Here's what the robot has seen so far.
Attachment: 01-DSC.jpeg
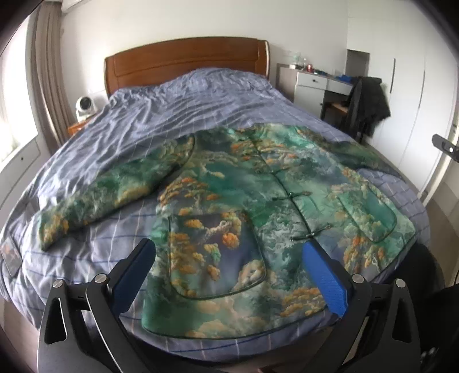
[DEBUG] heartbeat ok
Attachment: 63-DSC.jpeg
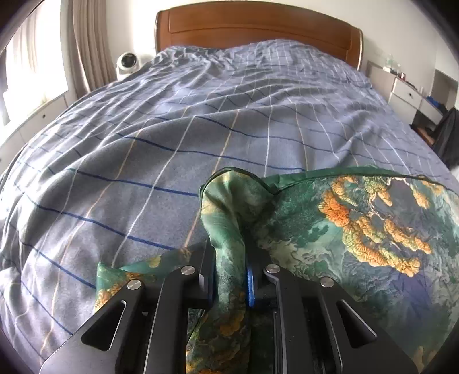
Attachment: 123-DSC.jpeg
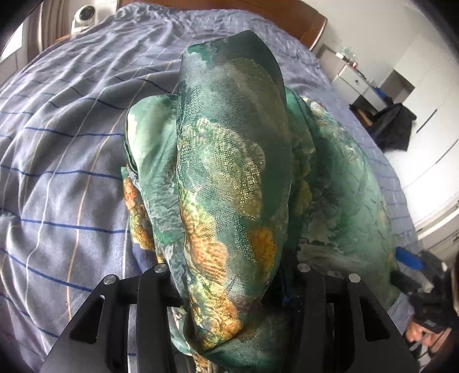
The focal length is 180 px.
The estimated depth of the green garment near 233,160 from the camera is 6.1 cm.
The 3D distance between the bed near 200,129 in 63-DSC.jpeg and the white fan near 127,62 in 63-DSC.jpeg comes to 184.3 cm.
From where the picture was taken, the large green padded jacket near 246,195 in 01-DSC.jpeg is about 36.0 cm away.
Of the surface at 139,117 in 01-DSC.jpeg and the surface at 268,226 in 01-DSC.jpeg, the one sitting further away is the surface at 139,117 in 01-DSC.jpeg.
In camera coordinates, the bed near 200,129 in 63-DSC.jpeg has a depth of 20.3 cm.
